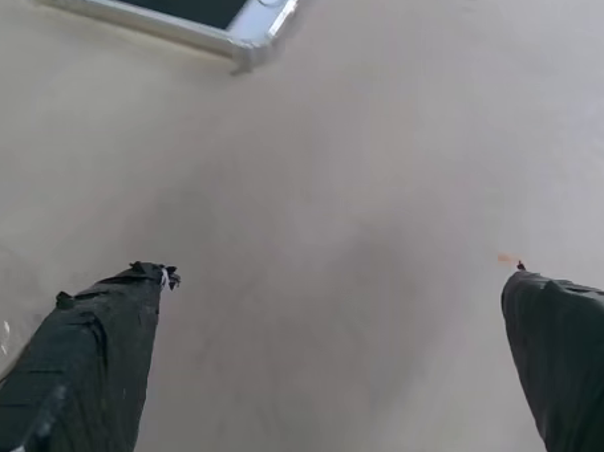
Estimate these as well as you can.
How far does the camera sit from the point at <197, 252>? Round it. Don't use digits. Fifteen centimetres.
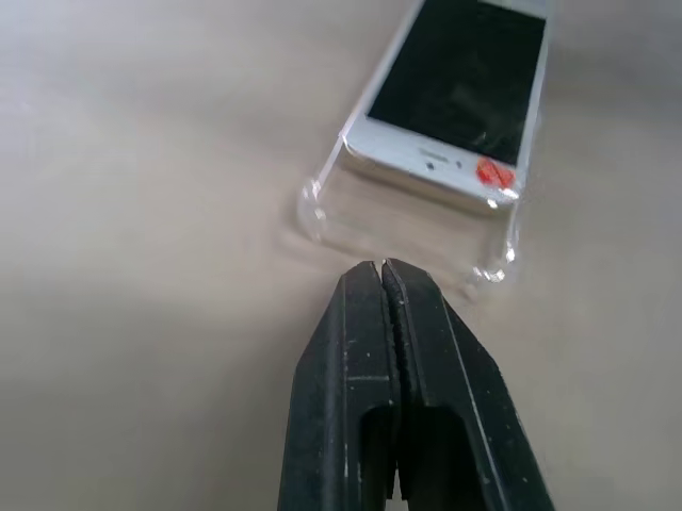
How far does the camera sit from the point at <230, 270>? Round it. Don't use digits. Ten centimetres.
